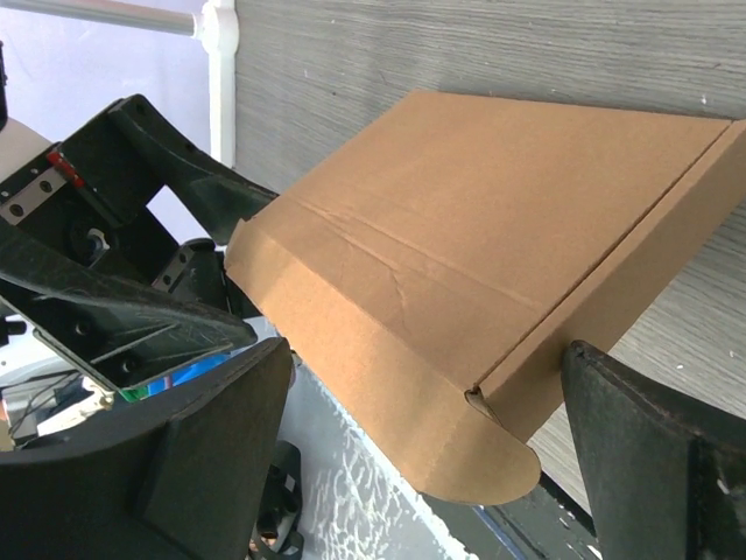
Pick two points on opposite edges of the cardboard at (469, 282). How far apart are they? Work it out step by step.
Real size ≈ 16.0 cm
Edge pixels: (338, 398), (661, 114)
Apparent size = sqrt((661 - 338)^2 + (398 - 114)^2) = 430 px
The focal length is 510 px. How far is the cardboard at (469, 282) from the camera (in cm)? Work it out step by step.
Distance = focal length * real size / apparent size = 510 * 16.0 / 430 = 19.0 cm
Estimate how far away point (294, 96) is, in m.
0.506
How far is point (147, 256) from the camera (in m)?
0.297
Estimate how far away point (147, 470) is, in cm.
7.5
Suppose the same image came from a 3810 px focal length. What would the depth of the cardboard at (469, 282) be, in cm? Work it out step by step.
Distance = focal length * real size / apparent size = 3810 * 16.0 / 430 = 141.8 cm
